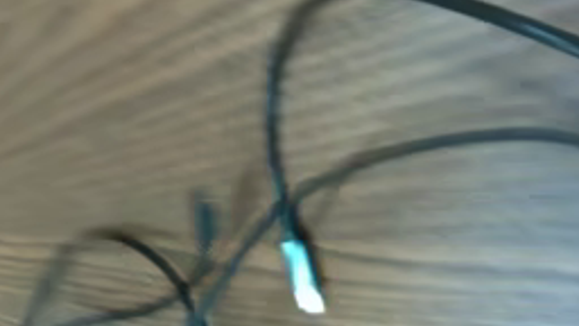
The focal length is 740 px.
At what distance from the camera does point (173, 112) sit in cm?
32.9

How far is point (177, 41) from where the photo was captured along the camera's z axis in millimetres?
318

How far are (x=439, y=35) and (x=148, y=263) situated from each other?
0.18 meters

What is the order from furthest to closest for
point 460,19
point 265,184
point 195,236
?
point 195,236, point 265,184, point 460,19

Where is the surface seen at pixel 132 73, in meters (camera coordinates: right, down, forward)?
(-0.073, -0.042, 0.335)

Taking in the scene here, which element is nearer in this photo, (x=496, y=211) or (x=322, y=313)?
(x=496, y=211)

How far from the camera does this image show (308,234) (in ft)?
1.02

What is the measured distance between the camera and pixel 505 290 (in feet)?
0.92

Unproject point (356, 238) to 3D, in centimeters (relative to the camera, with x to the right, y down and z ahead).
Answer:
(2.4, 2.9, 30.2)

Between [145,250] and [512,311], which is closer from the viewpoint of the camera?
[512,311]

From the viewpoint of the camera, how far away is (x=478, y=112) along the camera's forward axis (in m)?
0.27

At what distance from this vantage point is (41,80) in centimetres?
36.6

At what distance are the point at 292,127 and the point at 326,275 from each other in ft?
0.20

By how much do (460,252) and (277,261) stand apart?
7.6 cm

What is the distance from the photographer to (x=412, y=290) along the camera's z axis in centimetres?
29.6

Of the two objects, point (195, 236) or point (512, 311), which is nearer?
point (512, 311)

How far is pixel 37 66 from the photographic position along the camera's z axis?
36.4cm

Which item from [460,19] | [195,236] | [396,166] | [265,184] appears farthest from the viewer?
[195,236]

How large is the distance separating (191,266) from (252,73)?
10.0 centimetres

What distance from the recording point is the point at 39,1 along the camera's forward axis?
352 mm

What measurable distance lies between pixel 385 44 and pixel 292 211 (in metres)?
0.08

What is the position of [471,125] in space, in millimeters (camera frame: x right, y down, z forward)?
(59, -13, 269)

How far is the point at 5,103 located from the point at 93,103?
0.222 ft
